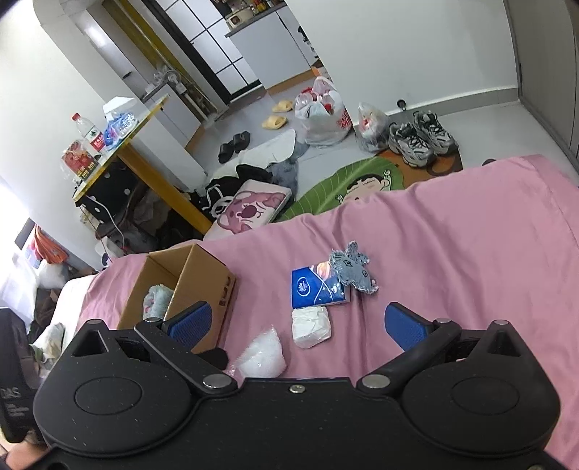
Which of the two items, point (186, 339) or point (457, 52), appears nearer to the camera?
point (186, 339)

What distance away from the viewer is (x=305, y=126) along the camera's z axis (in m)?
1.267

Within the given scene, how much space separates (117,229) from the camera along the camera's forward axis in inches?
49.37

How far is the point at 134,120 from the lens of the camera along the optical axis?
70.1 centimetres

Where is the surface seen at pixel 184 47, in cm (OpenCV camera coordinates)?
(-127.0, -215.9, 224.5)

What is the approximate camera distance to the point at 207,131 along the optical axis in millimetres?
2659

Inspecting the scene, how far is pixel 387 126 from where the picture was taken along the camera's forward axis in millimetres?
1054

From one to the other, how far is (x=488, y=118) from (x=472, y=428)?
1.364m

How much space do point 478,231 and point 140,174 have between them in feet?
3.768

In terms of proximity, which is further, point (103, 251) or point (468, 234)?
point (103, 251)

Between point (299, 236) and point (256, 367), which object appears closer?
point (256, 367)

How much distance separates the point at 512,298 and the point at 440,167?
34.04 inches

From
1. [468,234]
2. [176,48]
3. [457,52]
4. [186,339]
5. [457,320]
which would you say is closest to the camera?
[186,339]

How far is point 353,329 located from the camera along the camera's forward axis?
11.07 inches

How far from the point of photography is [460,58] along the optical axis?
0.826 meters

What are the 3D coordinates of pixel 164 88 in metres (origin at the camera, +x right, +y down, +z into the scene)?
(-1.404, -1.594, 2.260)

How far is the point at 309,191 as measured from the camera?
1.209 m

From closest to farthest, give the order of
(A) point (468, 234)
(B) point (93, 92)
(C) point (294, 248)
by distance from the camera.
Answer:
(A) point (468, 234)
(C) point (294, 248)
(B) point (93, 92)

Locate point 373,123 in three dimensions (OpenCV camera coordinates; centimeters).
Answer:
(32.9, -50.6, 105.7)

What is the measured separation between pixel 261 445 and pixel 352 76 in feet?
4.279

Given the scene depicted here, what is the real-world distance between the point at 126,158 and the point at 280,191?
27.39 inches

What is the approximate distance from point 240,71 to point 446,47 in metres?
2.398

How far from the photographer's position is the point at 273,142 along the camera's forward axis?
165.2 centimetres
